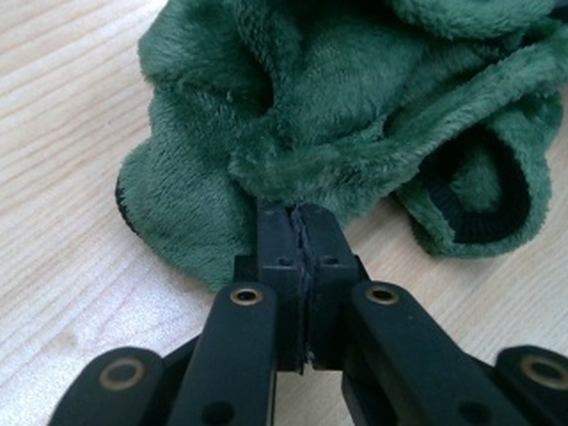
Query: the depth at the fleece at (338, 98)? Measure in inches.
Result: Somewhere near 4.3in.
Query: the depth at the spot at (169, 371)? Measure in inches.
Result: Somewhere near 2.4in.
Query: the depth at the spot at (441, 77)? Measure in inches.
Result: Somewhere near 4.7in.
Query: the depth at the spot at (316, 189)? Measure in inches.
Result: Somewhere near 3.7in.
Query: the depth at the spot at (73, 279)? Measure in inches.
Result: Somewhere near 4.7in.
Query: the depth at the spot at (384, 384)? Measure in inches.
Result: Somewhere near 2.3in.
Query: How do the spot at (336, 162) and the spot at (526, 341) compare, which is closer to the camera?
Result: That would be the spot at (336, 162).
